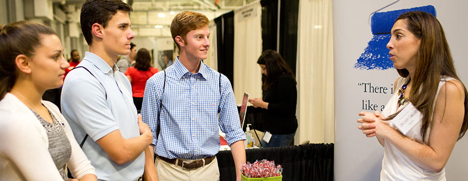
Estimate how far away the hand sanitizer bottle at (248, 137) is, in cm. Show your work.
Endpoints: (247, 123), (247, 148)
Physical size ≈ 26.0 cm
Size in pixels = 148 − 123 = 25 px
Focal length ≈ 340 px
Distance from the camera = focal length × physical size / size in pixels = 340 × 26.0 / 25 = 353.6 cm
